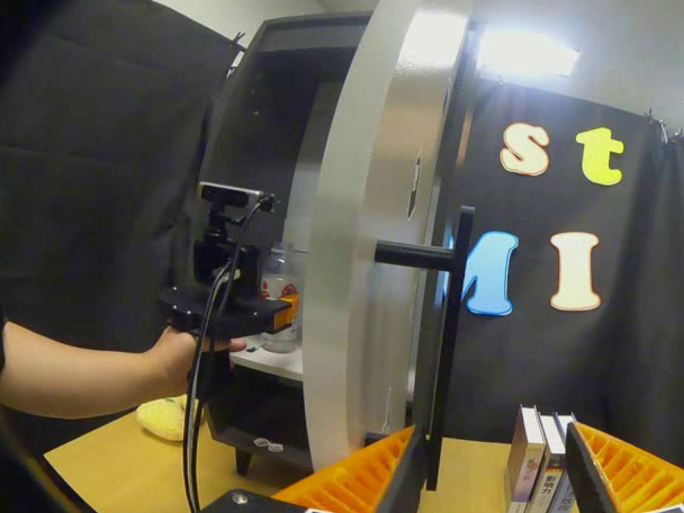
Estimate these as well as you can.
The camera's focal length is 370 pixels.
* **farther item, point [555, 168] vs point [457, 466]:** point [555, 168]
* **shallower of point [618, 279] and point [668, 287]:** point [668, 287]
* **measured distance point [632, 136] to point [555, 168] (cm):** 41.4
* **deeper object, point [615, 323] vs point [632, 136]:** point [632, 136]
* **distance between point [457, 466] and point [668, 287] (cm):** 83.1
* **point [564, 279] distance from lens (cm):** 89.4
